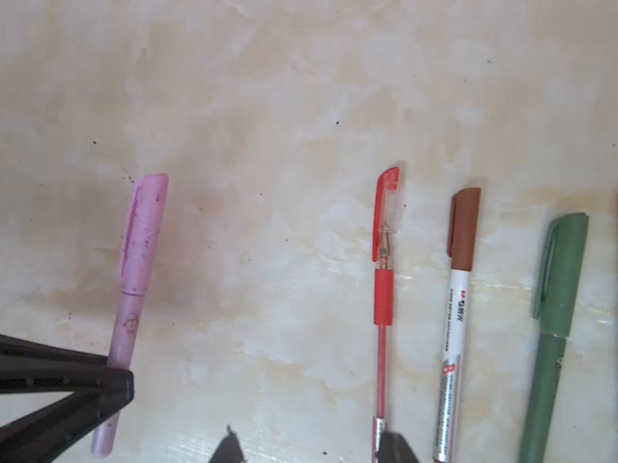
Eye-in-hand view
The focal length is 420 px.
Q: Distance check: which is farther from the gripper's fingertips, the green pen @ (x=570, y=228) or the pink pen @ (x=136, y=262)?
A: green pen
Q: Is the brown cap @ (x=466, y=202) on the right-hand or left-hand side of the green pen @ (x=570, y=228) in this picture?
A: left
